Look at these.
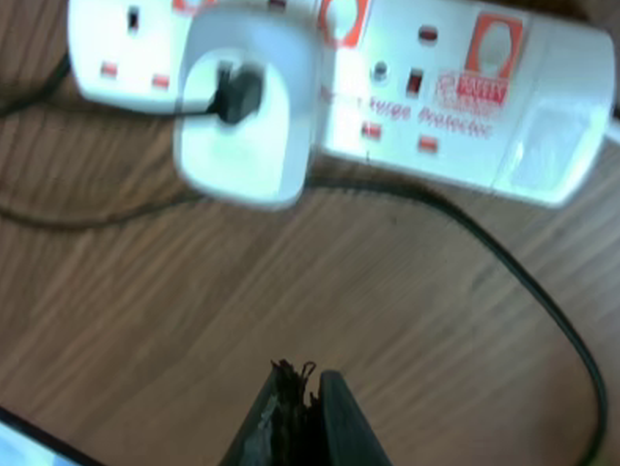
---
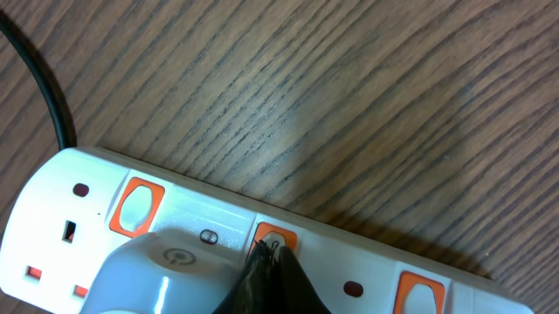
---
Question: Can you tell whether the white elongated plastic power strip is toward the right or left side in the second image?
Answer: Left

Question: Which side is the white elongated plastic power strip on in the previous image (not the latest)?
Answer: Right

